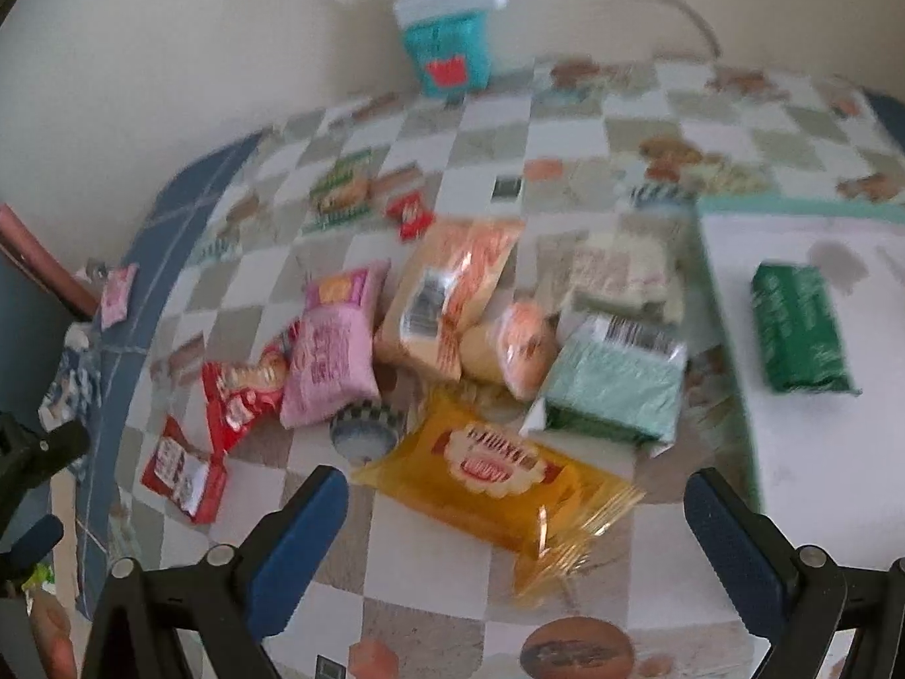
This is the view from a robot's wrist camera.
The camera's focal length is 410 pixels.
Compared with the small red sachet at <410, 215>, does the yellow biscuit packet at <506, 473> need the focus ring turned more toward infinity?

No

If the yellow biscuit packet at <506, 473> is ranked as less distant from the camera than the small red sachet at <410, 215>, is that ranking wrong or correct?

Correct

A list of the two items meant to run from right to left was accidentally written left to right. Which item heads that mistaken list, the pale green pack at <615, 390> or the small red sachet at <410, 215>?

The small red sachet

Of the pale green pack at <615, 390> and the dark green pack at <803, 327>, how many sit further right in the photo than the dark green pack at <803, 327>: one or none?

None

